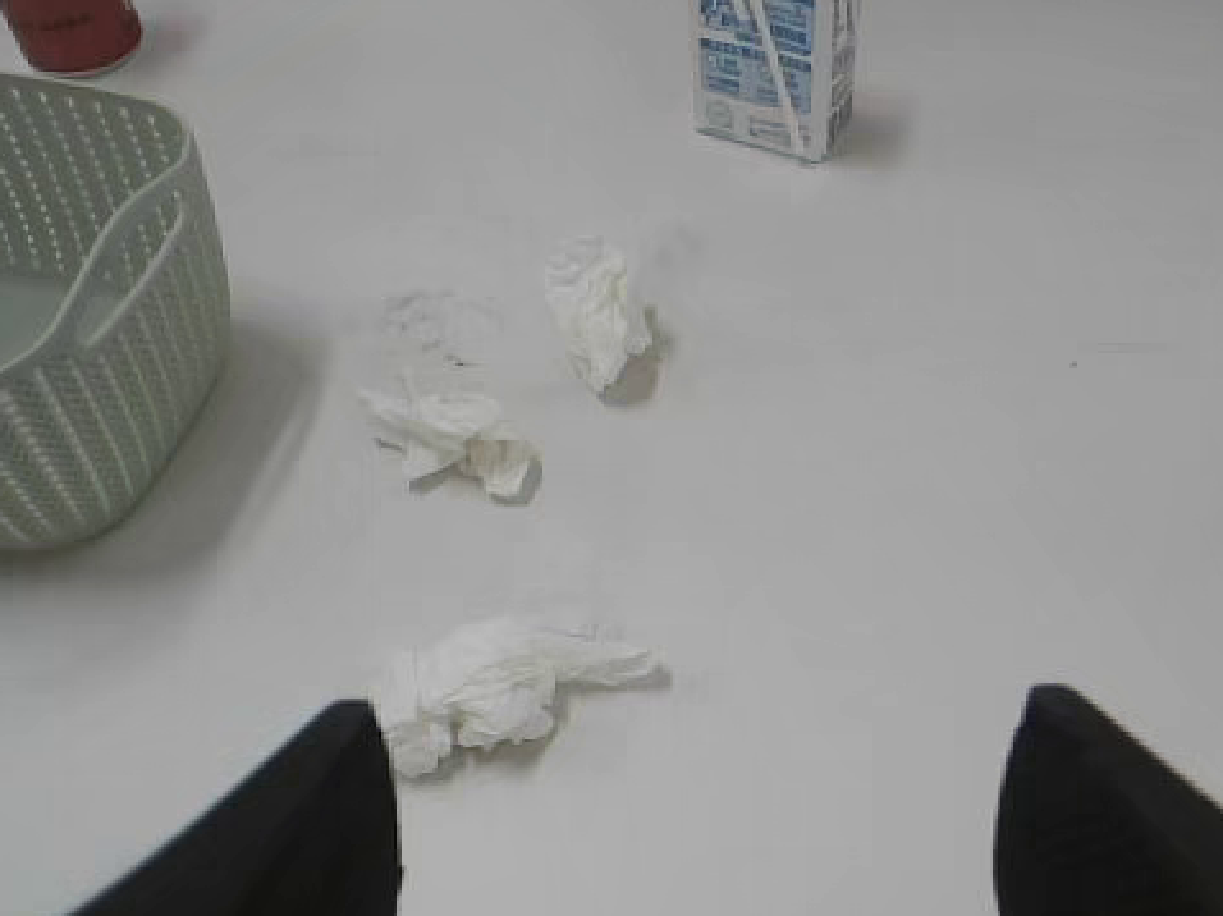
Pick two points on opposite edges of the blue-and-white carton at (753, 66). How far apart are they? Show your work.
Actual size: about 6.6 cm
Edges: (697, 66), (855, 66)
Size in the image = 855 - 697 = 158 px
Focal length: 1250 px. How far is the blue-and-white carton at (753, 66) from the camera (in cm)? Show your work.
Depth = focal length * actual size / size in the image = 1250 * 6.6 / 158 = 52.2 cm
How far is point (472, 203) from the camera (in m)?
0.527
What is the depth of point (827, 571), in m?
0.400
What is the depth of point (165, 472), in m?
0.439
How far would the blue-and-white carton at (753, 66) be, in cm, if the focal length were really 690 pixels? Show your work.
Depth = focal length * actual size / size in the image = 690 * 6.6 / 158 = 28.8 cm
